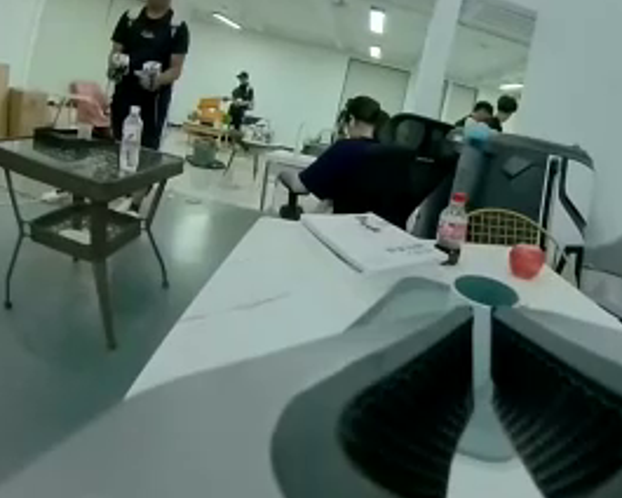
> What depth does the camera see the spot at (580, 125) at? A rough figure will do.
1.6 m
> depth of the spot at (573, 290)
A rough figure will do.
0.6 m
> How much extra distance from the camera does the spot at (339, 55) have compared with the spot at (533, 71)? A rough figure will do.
3.0 m
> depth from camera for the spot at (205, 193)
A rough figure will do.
4.0 m
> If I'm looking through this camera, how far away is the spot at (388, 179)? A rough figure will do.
1.4 m
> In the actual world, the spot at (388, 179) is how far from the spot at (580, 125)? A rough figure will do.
1.4 m
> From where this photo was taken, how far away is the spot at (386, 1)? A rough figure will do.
3.4 m
